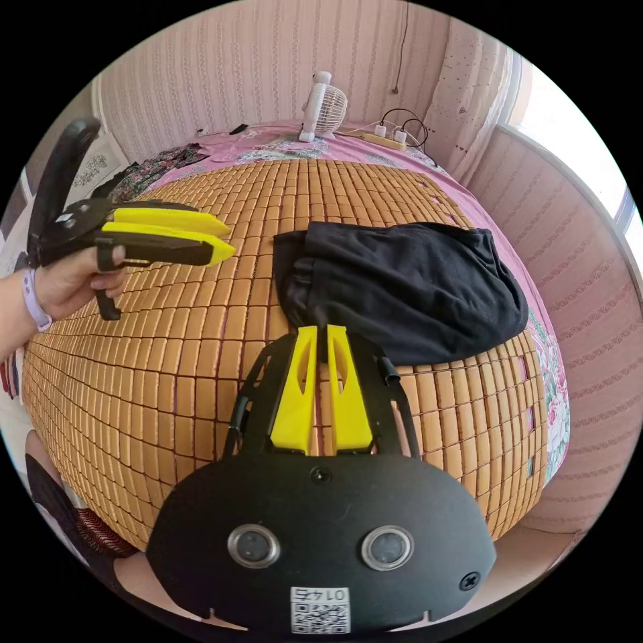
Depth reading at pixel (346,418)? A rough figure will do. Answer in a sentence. I'd estimate 0.06 m.
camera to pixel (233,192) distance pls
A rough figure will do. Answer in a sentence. It's roughly 0.29 m from the lens.
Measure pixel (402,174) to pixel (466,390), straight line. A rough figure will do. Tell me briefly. 0.52 m
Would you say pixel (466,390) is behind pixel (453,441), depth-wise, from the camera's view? Yes
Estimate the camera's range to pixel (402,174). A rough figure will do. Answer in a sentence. Pixel (402,174) sits about 0.37 m away.
